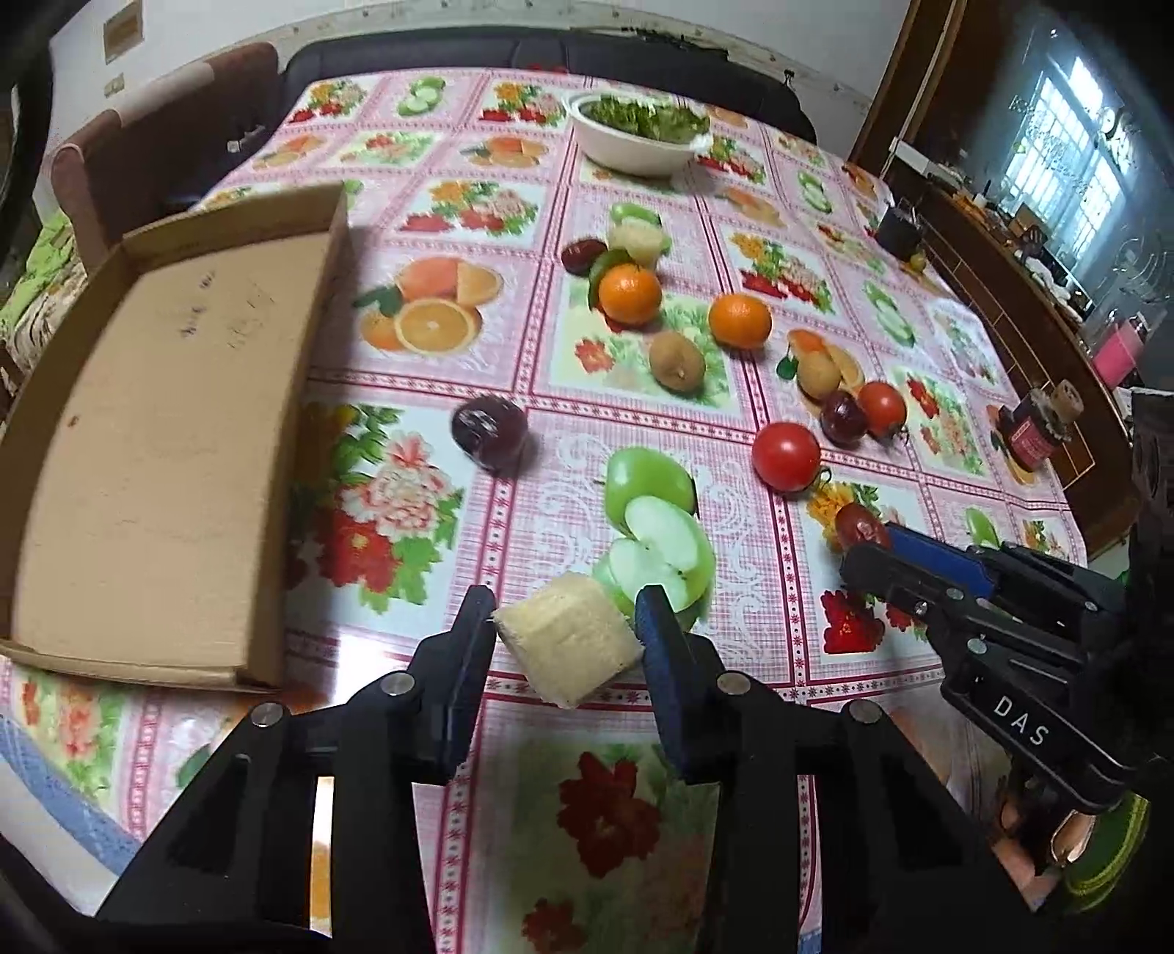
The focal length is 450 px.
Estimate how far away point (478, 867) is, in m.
0.100
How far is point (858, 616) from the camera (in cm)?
16.8
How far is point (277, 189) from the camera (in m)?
0.286
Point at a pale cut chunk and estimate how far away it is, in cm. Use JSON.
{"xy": [569, 634], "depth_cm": 10.3}
